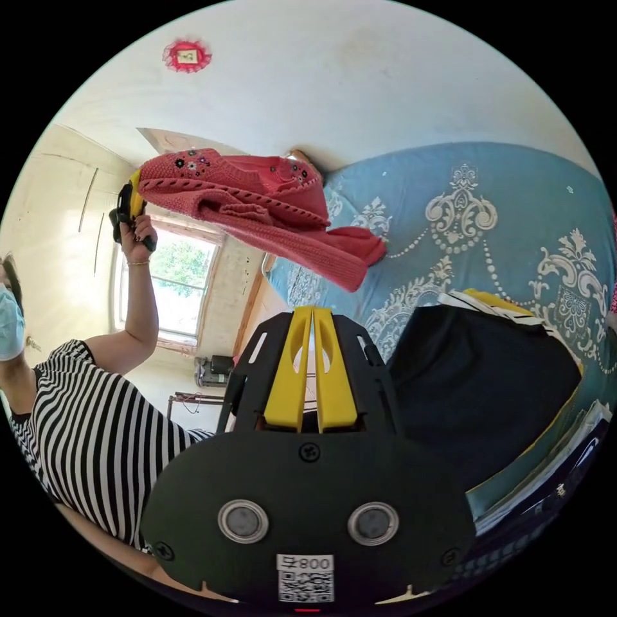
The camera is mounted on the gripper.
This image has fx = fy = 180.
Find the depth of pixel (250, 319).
Approx. 4.00 meters

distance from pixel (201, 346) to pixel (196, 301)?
Approx. 1.16 meters

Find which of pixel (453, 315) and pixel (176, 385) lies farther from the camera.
Pixel (176, 385)

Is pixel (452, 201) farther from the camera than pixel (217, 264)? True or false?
False

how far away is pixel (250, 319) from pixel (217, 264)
Approx. 1.43 meters

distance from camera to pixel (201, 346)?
Approx. 3.90 meters

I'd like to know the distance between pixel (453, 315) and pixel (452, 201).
Approx. 0.43 meters

